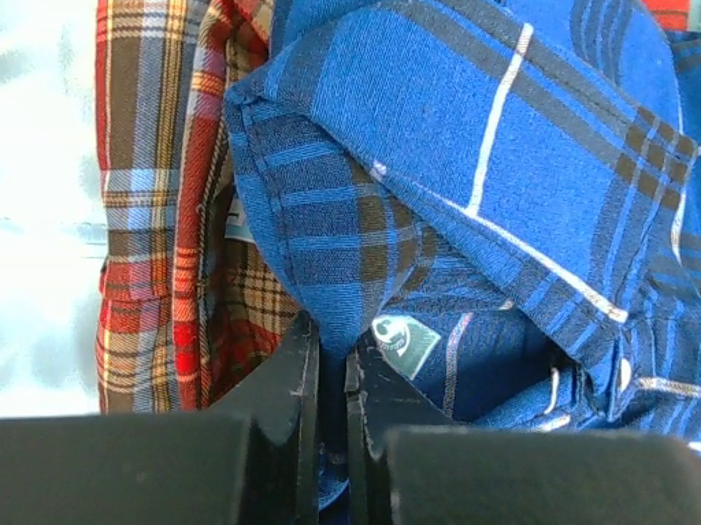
What's the distance to pixel 537,153 from the camera position, in m? Just the number. 0.144
What's the as-the-crow-flies distance from the red plaid shirt at 163,197 to pixel 134,127, in m? Just the number. 0.025
In this picture, how far from the camera is the red plaid shirt at 163,197, in m? Just the number. 0.176
